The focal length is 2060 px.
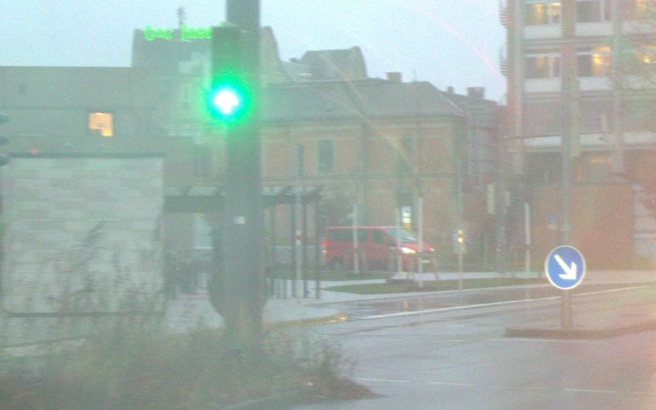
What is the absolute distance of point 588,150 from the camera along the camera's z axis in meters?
28.3

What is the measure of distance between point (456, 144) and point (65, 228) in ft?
34.0

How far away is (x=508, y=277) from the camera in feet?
93.2

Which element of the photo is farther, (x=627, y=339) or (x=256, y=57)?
(x=627, y=339)

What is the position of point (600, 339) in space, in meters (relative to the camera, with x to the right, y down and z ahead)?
(3.72, 1.82, 28.18)

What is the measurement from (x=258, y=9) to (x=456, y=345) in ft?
35.8

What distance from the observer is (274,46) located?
18.5m

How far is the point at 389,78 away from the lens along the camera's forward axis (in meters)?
28.4

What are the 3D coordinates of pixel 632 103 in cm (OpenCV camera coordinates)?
(415, -136, 2814)

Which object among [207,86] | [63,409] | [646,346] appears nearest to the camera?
[63,409]

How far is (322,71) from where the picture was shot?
2829 cm

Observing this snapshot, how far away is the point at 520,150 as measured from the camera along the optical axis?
28.4 metres

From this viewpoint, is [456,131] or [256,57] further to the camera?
[456,131]

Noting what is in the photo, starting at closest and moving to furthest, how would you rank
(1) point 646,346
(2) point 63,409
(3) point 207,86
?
(2) point 63,409
(3) point 207,86
(1) point 646,346

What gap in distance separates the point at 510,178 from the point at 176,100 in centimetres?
4733

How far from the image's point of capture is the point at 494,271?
28.4m

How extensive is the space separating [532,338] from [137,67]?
157ft

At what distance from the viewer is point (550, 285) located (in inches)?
1114

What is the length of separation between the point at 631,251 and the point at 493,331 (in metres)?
2.16

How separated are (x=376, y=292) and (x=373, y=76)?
2.95 metres

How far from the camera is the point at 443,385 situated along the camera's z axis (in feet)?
93.3

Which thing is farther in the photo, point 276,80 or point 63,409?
point 276,80

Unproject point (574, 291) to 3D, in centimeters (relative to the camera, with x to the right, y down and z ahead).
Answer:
(338, 118, 2829)
